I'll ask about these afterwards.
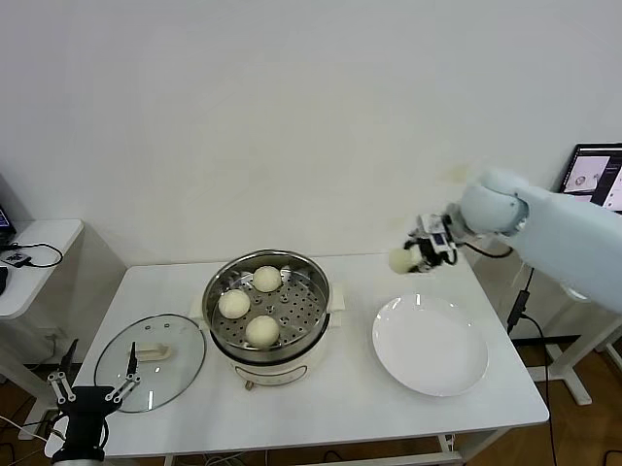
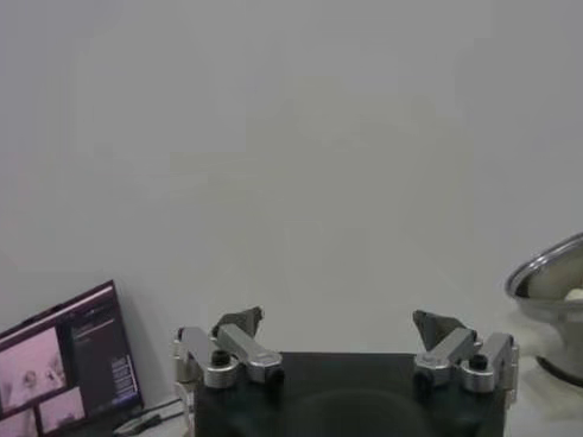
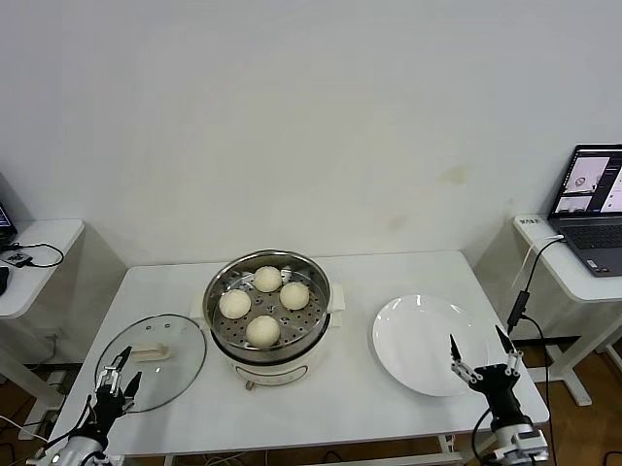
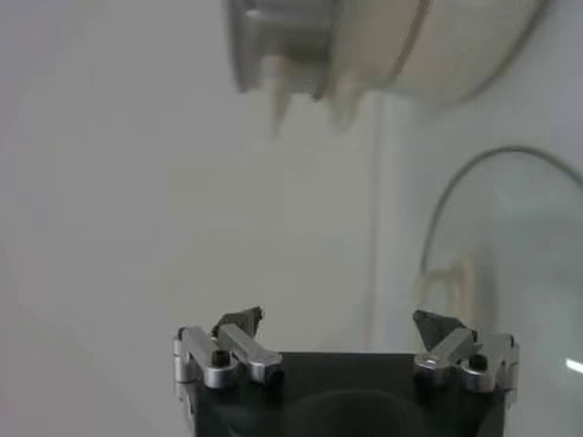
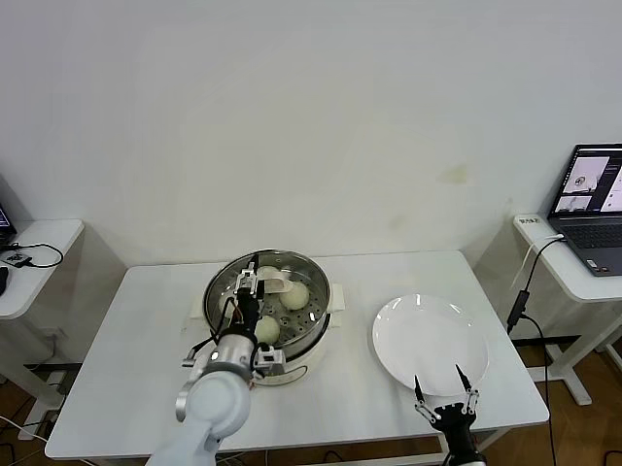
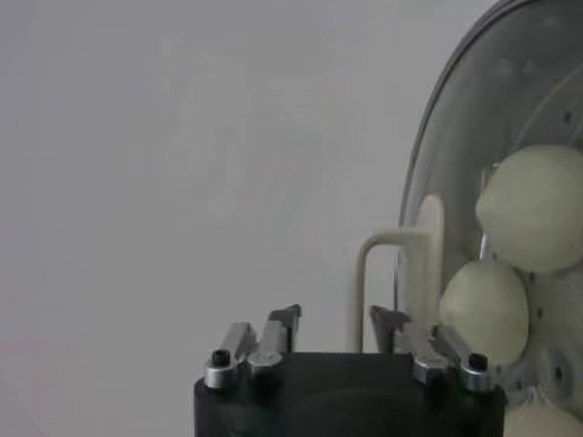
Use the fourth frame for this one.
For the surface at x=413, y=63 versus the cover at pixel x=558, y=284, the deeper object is the surface at x=413, y=63.
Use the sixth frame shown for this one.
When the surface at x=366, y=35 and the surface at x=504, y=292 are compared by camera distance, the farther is the surface at x=366, y=35.
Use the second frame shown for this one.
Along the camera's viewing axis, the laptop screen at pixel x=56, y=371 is 880 mm out.
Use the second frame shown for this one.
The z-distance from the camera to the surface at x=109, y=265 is 888 mm.
